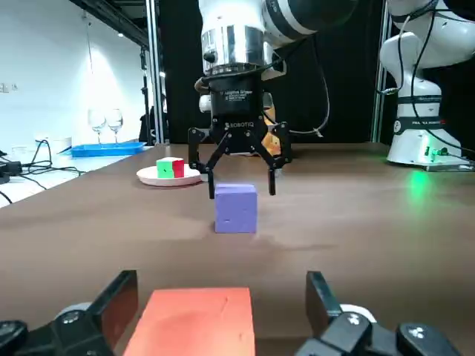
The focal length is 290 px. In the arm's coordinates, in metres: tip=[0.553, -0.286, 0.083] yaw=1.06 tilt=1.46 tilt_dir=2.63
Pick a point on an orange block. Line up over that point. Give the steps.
Orange block: at (194, 320)
Going straight down, the gripper lands at: (225, 313)
Gap right in the image ~ -0.018 m
Gap up in the image ~ -0.005 m
Image right, in the arm's axes = (cos(yaw), sin(yaw)) = (cos(1.06), sin(1.06)) = (0.489, 0.872)
Image up, in the arm's axes = (-sin(yaw), cos(yaw)) = (-0.872, 0.489)
Move = gap right * image right + gap up * image up = -0.018 * (0.489, 0.872) + (-0.005) * (-0.872, 0.489) = (-0.004, -0.018) m
Goal = tip + move = (0.553, -0.286) + (-0.004, -0.018) = (0.549, -0.304) m
Length of the move = sqrt((-0.004)**2 + (-0.018)**2) = 0.018 m
Lined up to begin with (within 0.02 m)? 0.018 < 0.02, so yes
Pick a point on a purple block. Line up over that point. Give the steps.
Purple block: at (236, 209)
Going straight down, the gripper lands at: (225, 313)
Gap right in the image ~ -0.001 m
Gap up in the image ~ 0.249 m
Image right, in the arm's axes = (cos(yaw), sin(yaw)) = (cos(1.06), sin(1.06)) = (0.489, 0.872)
Image up, in the arm's axes = (-sin(yaw), cos(yaw)) = (-0.872, 0.489)
Move = gap right * image right + gap up * image up = -0.001 * (0.489, 0.872) + 0.249 * (-0.872, 0.489) = (-0.218, 0.121) m
Goal = tip + move = (0.553, -0.286) + (-0.218, 0.121) = (0.335, -0.165) m
Length of the move = sqrt((-0.218)**2 + 0.121**2) = 0.249 m
Lined up to begin with (within 0.02 m)? 0.249 >= 0.02, so no
